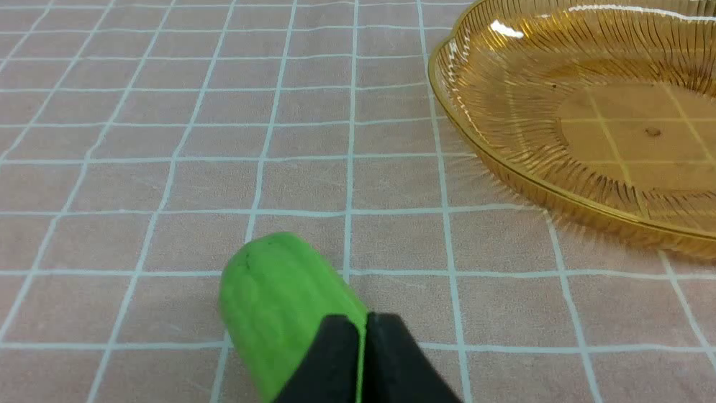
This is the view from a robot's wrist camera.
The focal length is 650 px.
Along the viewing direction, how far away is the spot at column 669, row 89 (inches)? Close to 15.6 inches.
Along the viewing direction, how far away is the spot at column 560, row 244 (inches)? Close to 11.9 inches.
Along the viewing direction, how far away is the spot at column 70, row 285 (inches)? Close to 11.4 inches.
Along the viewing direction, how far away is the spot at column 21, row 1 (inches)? Close to 19.8 inches.
